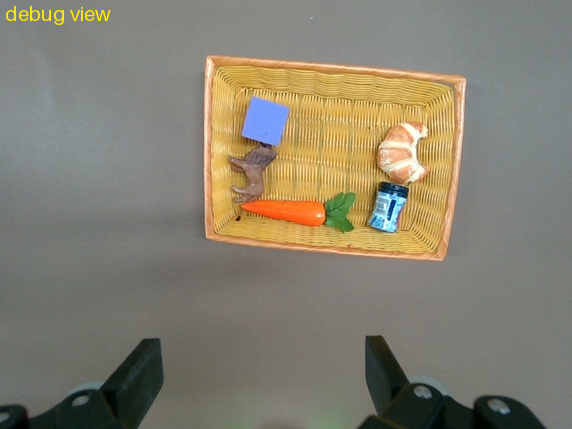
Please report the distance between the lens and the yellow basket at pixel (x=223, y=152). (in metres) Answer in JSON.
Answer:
{"value_m": 0.569}
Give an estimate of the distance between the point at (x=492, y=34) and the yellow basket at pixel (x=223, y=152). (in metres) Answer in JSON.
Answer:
{"value_m": 0.482}
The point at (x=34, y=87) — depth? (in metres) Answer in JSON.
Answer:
{"value_m": 0.584}
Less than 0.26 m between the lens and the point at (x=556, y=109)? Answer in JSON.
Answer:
{"value": false}
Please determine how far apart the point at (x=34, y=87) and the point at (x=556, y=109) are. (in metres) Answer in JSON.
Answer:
{"value_m": 0.885}
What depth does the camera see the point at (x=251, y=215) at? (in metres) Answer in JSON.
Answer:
{"value_m": 0.610}
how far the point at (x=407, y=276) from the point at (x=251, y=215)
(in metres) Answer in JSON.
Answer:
{"value_m": 0.299}
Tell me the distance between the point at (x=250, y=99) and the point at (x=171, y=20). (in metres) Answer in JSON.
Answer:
{"value_m": 0.181}
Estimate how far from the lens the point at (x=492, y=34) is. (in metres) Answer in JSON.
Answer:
{"value_m": 0.562}
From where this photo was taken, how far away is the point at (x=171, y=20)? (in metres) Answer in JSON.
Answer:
{"value_m": 0.568}
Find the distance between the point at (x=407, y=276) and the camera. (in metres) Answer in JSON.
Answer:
{"value_m": 0.619}
